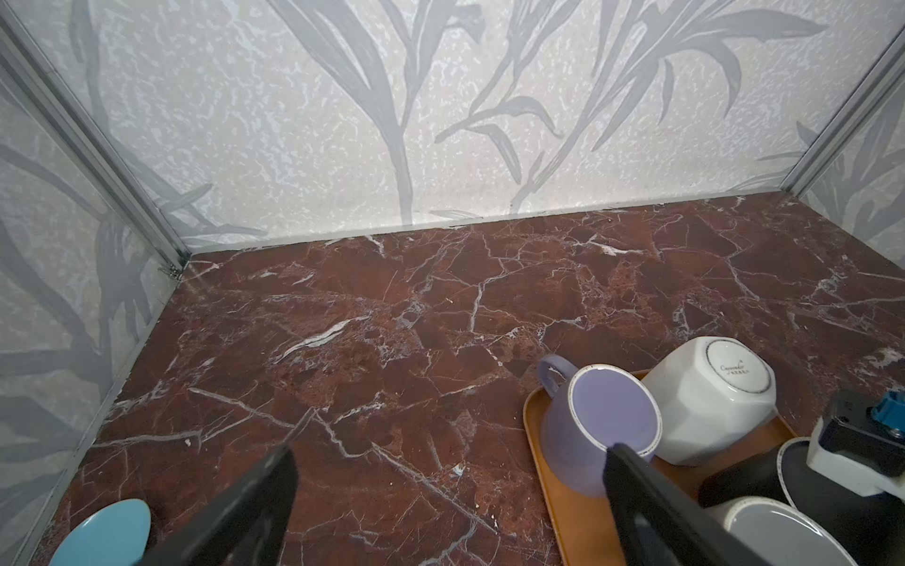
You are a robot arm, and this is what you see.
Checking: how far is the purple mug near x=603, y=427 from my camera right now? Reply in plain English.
Around 10.0 in.

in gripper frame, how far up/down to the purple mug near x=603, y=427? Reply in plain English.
Move the gripper 4.8 in down.

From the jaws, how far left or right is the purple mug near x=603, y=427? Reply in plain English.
Should be 4.9 in to the right.

